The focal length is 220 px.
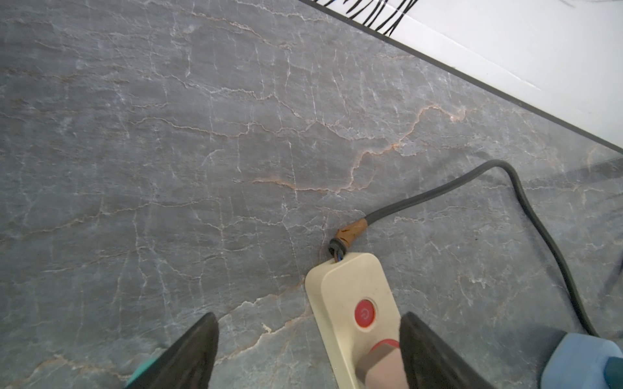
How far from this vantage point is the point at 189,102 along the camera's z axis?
0.504ft

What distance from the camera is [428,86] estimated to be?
0.808 ft

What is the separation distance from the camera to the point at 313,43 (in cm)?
20.4

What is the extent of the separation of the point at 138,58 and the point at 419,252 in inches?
10.10

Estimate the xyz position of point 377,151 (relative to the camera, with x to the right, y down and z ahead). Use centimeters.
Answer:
(6.3, -3.9, 20.1)

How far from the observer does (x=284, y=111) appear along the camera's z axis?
0.177 meters

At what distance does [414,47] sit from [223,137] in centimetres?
27.4

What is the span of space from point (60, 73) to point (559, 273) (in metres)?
0.481

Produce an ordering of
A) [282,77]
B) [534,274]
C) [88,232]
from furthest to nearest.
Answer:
[534,274] > [282,77] > [88,232]

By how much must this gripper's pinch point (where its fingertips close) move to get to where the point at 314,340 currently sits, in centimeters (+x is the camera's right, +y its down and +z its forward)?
(0.3, 4.1, 5.2)

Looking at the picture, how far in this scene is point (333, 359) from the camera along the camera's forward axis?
13.9 cm

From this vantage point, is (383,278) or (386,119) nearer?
(383,278)

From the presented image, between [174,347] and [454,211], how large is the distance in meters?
0.240

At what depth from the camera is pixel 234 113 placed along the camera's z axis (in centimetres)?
16.3

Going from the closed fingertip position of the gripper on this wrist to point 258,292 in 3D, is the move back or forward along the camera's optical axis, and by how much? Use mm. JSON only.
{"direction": "forward", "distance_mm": 47}

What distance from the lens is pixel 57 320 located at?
0.109 metres

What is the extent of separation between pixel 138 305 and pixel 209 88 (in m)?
0.139

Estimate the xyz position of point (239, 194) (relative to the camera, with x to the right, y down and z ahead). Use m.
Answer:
(-0.048, -0.002, 0.152)

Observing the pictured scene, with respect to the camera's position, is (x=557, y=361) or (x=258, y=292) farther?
(x=557, y=361)

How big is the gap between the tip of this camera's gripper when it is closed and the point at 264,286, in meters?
0.057

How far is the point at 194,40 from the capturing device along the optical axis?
0.165m

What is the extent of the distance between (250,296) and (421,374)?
10.0 centimetres

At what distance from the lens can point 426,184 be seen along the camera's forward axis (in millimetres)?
212

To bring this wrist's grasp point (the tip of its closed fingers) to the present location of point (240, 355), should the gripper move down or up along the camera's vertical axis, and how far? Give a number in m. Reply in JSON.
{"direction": "down", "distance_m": 0.039}

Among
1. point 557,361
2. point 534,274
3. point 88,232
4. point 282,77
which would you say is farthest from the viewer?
point 534,274

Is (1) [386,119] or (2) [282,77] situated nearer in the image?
(2) [282,77]

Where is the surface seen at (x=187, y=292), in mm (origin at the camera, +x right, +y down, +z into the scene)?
(-72, 53, 129)
